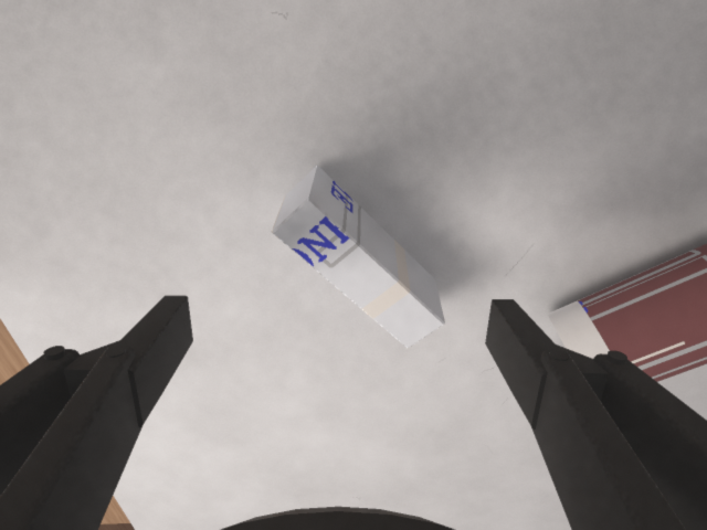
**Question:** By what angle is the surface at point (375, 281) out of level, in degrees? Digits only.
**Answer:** 0

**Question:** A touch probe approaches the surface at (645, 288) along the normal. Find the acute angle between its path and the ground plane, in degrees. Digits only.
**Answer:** 2

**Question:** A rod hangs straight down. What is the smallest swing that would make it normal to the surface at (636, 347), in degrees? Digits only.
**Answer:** 33

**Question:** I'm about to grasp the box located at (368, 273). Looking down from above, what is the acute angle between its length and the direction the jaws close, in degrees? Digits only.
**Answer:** 45

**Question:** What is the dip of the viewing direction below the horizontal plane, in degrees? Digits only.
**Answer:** 58

